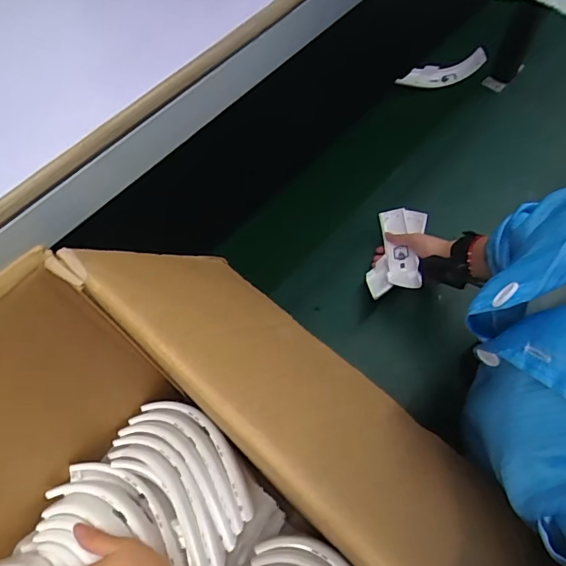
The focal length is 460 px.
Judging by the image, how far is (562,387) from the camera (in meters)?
0.241

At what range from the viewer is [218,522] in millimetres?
462

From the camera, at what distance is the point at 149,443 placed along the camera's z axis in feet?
1.668

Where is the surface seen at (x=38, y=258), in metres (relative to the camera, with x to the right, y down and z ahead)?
(-0.156, -0.016, 0.297)

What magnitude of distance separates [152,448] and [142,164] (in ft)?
1.010

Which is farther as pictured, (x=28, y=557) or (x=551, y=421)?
(x=28, y=557)

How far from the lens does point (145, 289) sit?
315mm

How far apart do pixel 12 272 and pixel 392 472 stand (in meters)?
0.264

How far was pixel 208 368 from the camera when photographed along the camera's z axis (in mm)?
270

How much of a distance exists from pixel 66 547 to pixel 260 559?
0.634 feet

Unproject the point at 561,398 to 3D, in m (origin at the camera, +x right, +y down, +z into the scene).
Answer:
(0.143, 0.059, 0.239)

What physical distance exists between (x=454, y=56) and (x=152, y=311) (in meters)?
0.954

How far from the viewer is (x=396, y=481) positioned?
0.907ft

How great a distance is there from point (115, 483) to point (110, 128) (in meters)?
0.373

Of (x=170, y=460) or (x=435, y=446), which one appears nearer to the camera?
(x=435, y=446)

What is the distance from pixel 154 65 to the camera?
47.9cm

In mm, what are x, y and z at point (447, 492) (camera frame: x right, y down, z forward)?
(114, 146, 322)

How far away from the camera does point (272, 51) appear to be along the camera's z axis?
40.5 centimetres

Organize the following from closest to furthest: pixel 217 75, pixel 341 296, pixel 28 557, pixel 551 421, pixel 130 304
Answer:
pixel 551 421
pixel 130 304
pixel 217 75
pixel 28 557
pixel 341 296

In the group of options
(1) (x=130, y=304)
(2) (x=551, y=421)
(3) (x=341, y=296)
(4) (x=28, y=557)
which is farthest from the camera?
(3) (x=341, y=296)

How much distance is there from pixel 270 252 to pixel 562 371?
644mm

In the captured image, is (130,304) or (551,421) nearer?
(551,421)

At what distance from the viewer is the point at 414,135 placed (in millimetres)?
910
